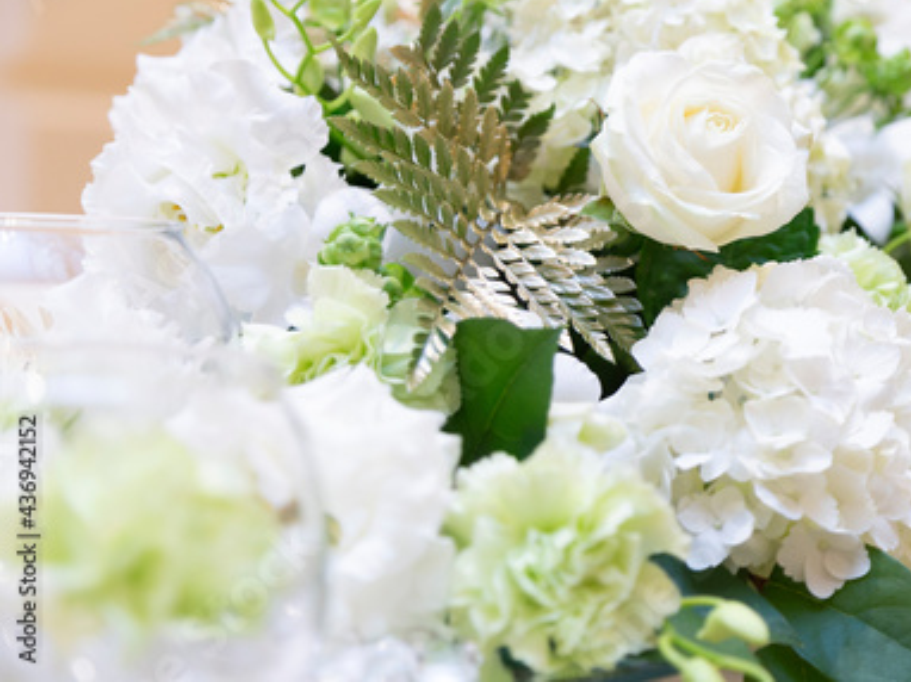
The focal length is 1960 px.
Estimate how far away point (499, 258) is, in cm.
78.7
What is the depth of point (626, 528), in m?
0.655
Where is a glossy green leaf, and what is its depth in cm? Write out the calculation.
Location: (502, 387)
Edges: (497, 451), (509, 323)
Size in pixels = √((509 - 497)² + (451 - 323)²) = 129 px
Physical size ≈ 4.8 cm
Distance from the camera = focal length · physical size / size in pixels = 1960 · 4.8 / 129 = 72.9 cm
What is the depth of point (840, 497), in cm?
73.9
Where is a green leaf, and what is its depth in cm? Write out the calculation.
Location: (735, 256)
Edges: (637, 284), (819, 230)
Size in pixels = √((819 - 637)² + (284 - 230)²) = 190 px
Physical size ≈ 8.1 cm
Distance from the camera = focal length · physical size / size in pixels = 1960 · 8.1 / 190 = 83.6 cm
